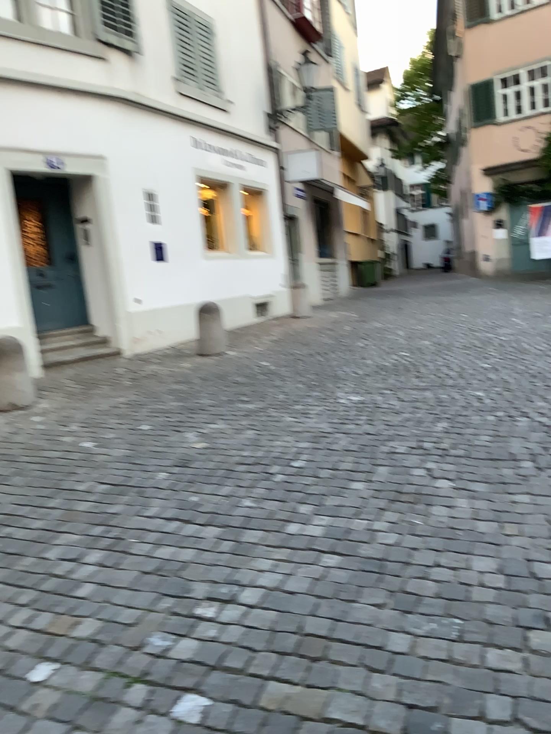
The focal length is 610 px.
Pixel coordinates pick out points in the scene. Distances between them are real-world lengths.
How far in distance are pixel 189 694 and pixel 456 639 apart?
86 cm

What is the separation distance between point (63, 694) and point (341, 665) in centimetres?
86

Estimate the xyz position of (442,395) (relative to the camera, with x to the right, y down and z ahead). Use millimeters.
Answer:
(1317, 289, 4797)

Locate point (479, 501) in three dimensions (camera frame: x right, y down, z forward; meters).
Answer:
(1.00, 0.69, 2.96)

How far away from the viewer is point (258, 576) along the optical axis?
2.44 meters

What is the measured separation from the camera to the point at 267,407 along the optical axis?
497cm

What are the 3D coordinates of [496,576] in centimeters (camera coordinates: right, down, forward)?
(84, 82, 231)

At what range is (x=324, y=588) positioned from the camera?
91.8 inches

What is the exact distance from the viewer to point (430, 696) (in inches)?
68.3

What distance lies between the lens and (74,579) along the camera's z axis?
100 inches

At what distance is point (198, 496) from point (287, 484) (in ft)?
1.61

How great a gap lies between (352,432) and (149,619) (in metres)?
2.19

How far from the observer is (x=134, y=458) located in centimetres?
397

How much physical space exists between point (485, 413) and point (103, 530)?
273 centimetres

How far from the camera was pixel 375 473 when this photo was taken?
11.3ft

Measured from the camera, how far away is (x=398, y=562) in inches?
96.9

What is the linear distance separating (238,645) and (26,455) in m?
2.63

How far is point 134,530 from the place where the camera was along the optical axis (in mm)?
2936
